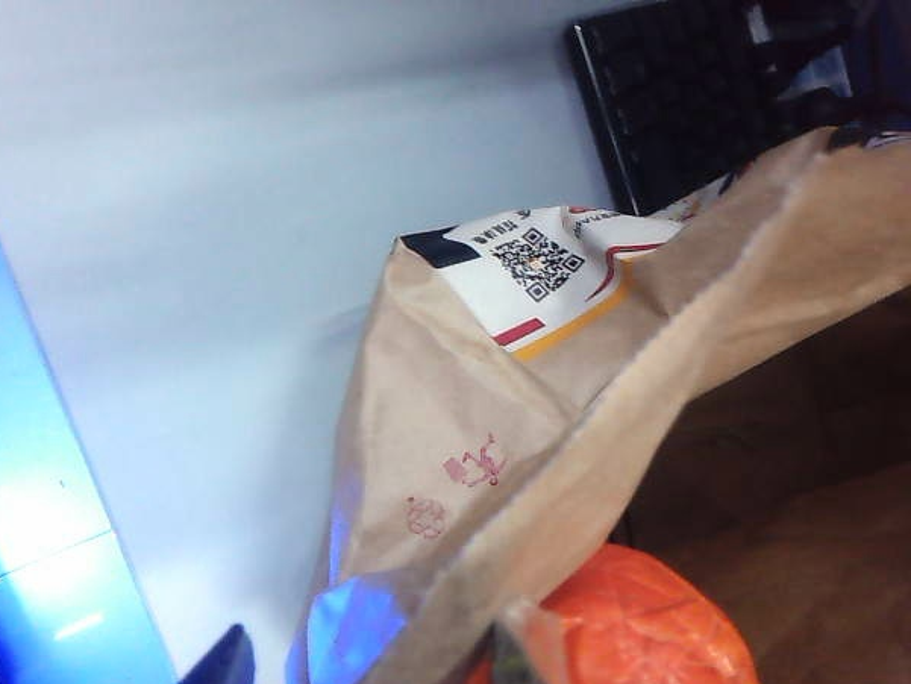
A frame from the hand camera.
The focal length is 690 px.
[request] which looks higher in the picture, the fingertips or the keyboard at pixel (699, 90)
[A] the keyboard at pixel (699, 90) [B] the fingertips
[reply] A
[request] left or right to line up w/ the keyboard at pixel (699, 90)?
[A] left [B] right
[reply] B
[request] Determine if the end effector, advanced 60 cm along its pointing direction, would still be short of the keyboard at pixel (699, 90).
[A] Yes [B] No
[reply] B
